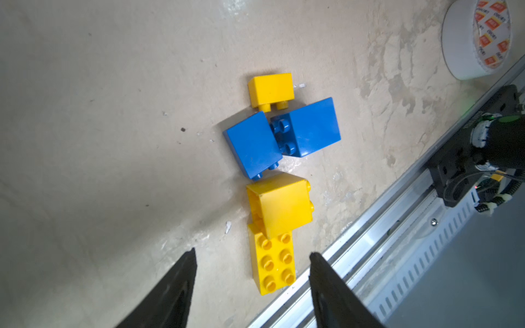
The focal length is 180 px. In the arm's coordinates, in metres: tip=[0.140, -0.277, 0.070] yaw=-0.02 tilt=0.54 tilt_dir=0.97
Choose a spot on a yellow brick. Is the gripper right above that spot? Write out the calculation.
Yellow brick: pixel (281, 206)
Where the gripper would land: (228, 223)
Error right in the image ≈ 0.031 m
Error up in the image ≈ 0.018 m
Image right, in the arm's axes = (cos(yaw), sin(yaw)) = (cos(-0.02), sin(-0.02)) = (1.000, -0.020)
Image up, in the arm's axes = (-sin(yaw), cos(yaw)) = (0.020, 1.000)
Move = error right × image right + error up × image up = 0.031 × (1.000, -0.020) + 0.018 × (0.020, 1.000) = (0.031, 0.017) m
New position = tip + move = (0.140, -0.277) + (0.031, 0.017) = (0.171, -0.260) m
Length of the move = √(0.031² + 0.017²) = 0.035 m
Lined up (within 0.02 m)? 0.035 ≥ 0.02, so no
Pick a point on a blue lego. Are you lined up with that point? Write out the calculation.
Blue lego: pixel (305, 130)
Where the gripper would land: (228, 223)
Error right in the image ≈ 0.049 m
Error up in the image ≈ 0.068 m
Image right, in the arm's axes = (cos(yaw), sin(yaw)) = (cos(-0.02), sin(-0.02)) = (1.000, -0.020)
Image up, in the arm's axes = (-sin(yaw), cos(yaw)) = (0.020, 1.000)
Move = error right × image right + error up × image up = 0.049 × (1.000, -0.020) + 0.068 × (0.020, 1.000) = (0.050, 0.067) m
New position = tip + move = (0.140, -0.277) + (0.050, 0.067) = (0.190, -0.210) m
Length of the move = √(0.050² + 0.067²) = 0.084 m
Lined up (within 0.02 m)? 0.084 ≥ 0.02, so no
